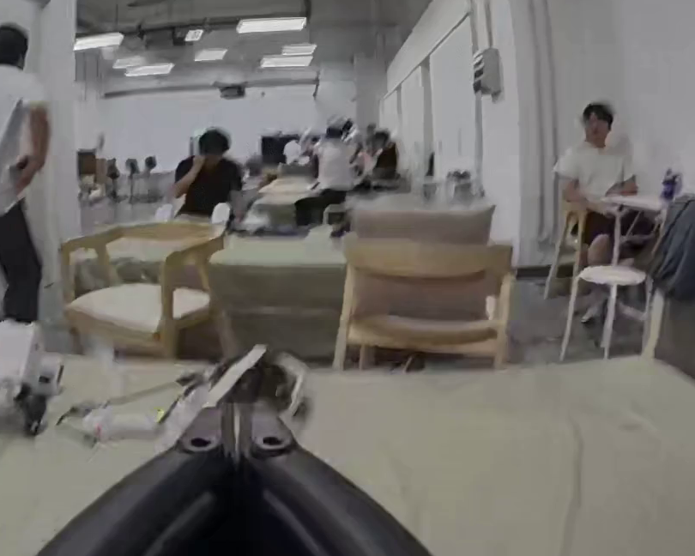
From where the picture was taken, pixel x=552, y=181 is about 363.7 cm away.
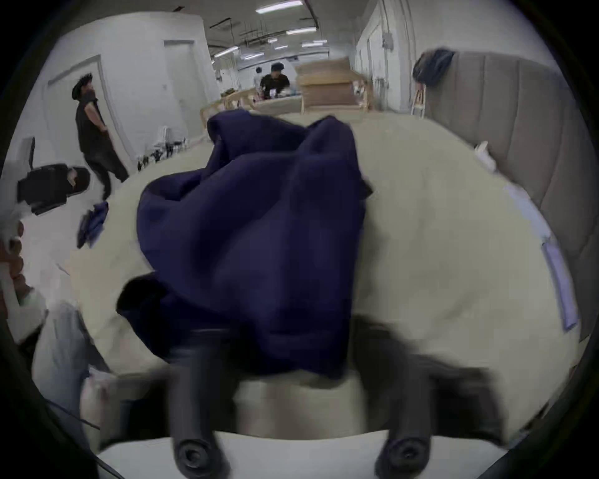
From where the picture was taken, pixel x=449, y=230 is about 15.6 cm away.
